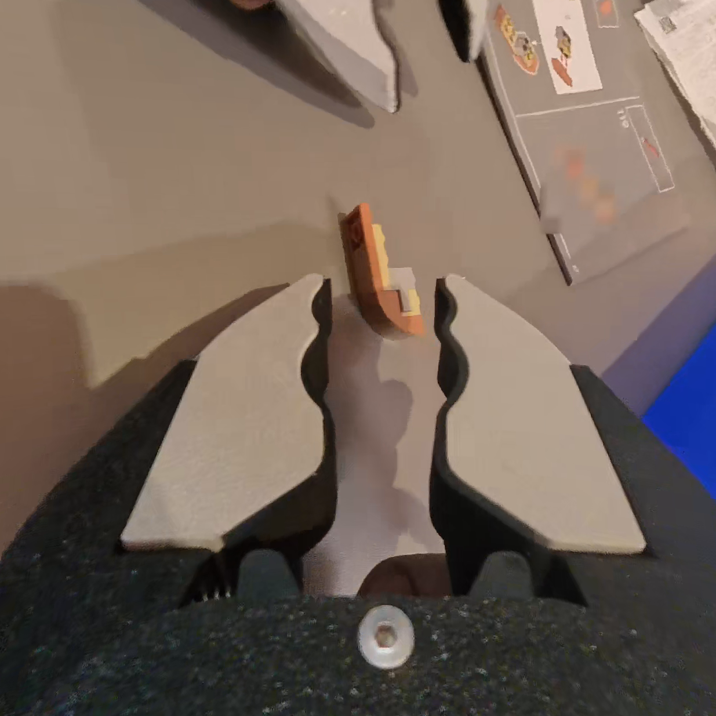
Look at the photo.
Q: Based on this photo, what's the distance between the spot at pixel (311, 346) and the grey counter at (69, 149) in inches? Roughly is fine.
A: It's about 4 inches.
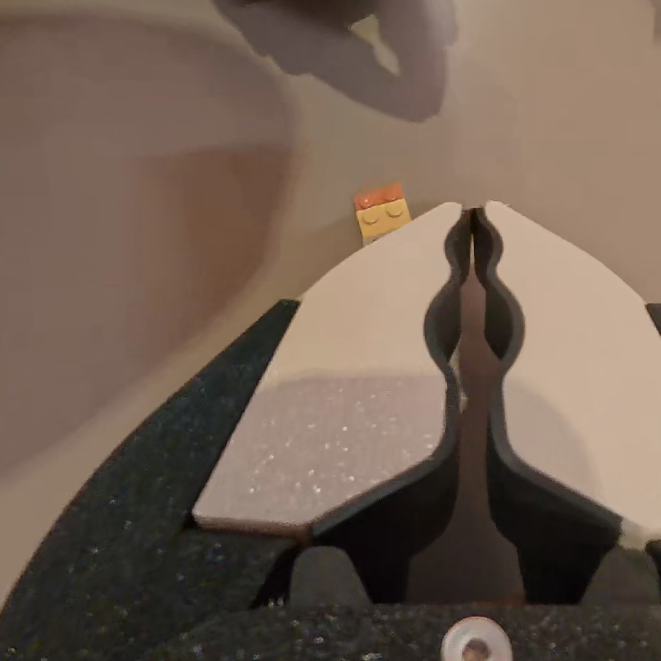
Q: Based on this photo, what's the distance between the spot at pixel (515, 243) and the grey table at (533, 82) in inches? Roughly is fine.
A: It's about 5 inches.
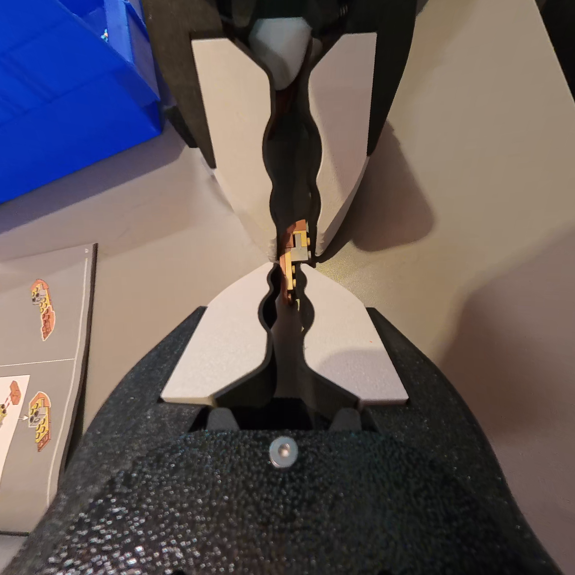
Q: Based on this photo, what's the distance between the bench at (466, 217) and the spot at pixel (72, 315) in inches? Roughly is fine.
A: It's about 11 inches.
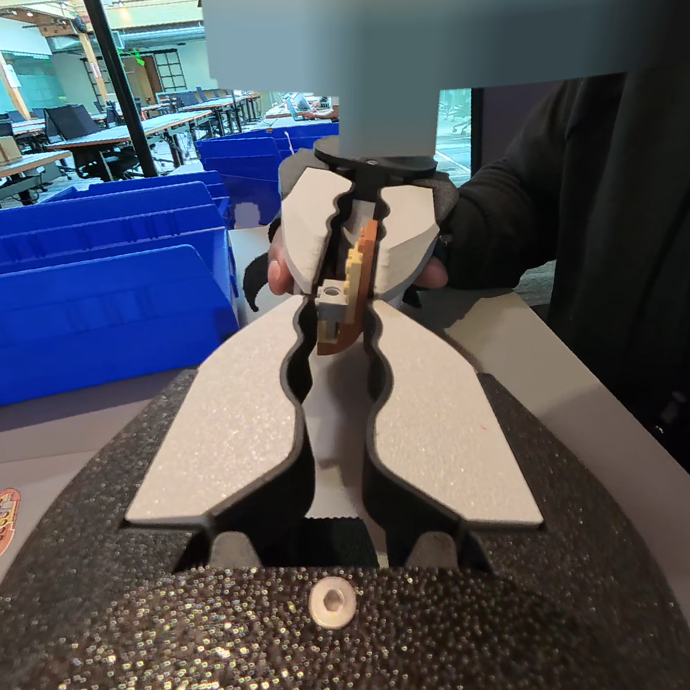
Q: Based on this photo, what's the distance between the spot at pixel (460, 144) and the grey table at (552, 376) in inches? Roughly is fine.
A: It's about 208 inches.
